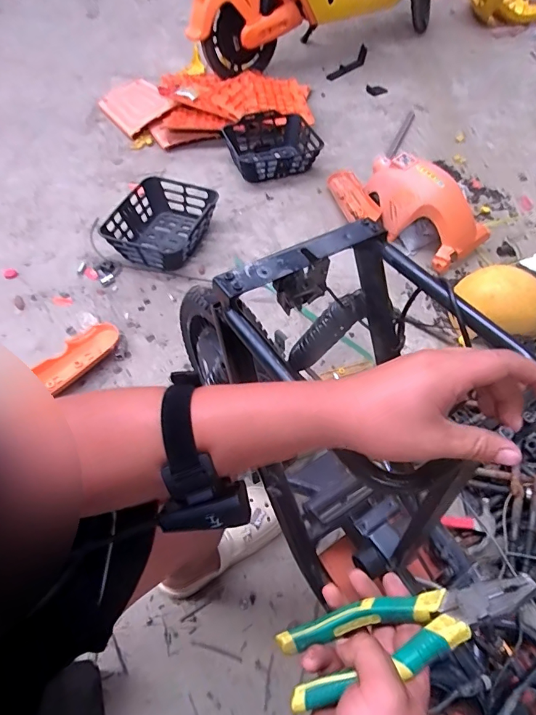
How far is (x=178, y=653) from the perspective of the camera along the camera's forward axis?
0.754 meters

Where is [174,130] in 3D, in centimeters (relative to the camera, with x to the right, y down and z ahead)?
(-37.2, -89.9, 169.2)

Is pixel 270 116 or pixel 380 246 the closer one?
pixel 380 246

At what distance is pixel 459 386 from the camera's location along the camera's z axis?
0.277 meters

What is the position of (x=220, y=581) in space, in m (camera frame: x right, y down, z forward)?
(-0.091, 0.428, 0.818)

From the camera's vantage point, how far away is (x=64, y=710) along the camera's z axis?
0.583 meters

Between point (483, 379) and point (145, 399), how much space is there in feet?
0.754

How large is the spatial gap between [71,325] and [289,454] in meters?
1.020

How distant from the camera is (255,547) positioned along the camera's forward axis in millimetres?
816

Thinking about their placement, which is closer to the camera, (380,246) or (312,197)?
(380,246)

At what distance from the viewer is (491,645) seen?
54.7 centimetres

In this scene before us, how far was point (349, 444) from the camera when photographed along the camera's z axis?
0.960 ft

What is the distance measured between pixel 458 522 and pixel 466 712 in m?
0.375

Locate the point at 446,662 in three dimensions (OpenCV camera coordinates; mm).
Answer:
(223, 380, 532)

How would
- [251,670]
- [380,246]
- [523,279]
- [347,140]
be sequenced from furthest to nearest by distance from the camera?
[347,140]
[523,279]
[251,670]
[380,246]

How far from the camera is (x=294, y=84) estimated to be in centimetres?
185.4

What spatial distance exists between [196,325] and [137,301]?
45.6cm

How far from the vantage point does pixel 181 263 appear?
126.0 centimetres

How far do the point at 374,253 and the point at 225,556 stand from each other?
0.584 meters

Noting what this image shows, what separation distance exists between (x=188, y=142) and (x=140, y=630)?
161.6 centimetres

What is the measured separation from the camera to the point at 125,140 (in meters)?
1.760

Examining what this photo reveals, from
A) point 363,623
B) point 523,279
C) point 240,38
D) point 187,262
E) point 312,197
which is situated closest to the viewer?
point 363,623

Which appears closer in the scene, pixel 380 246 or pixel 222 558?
pixel 380 246
